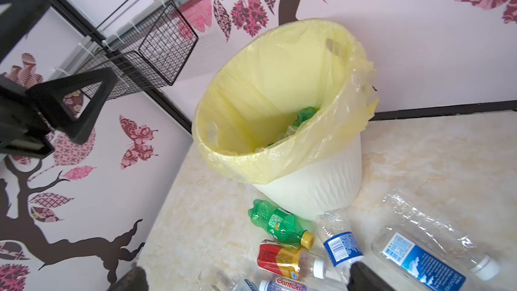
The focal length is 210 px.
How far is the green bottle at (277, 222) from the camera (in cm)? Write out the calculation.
Physical size ≈ 15.5 cm
Edges: (253, 206), (312, 245)
Apparent size = √((312 - 253)² + (245 - 206)²) = 71 px
Distance = focal length · physical size / apparent size = 210 · 15.5 / 71 = 45.8 cm
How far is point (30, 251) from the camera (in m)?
0.550
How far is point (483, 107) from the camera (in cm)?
42.9
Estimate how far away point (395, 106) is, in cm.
52.2
